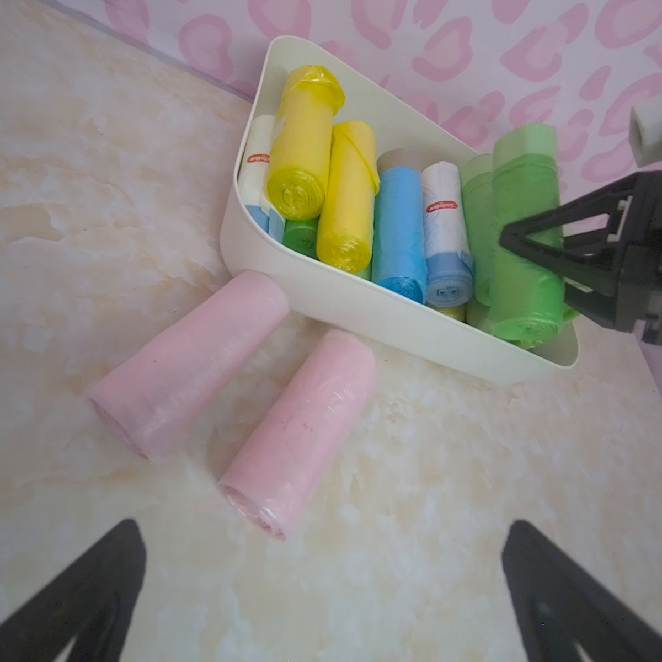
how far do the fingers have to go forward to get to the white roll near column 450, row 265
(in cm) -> Around 23.9 centimeters to go.
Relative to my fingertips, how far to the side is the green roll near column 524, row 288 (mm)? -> From here, 130 millimeters right.
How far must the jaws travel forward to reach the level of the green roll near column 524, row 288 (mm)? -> Looks like 161 millimeters.
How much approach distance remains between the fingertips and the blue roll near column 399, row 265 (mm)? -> 211 millimeters forward.
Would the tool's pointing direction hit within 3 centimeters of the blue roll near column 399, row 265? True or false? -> false
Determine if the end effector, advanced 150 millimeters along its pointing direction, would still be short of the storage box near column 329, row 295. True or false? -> true
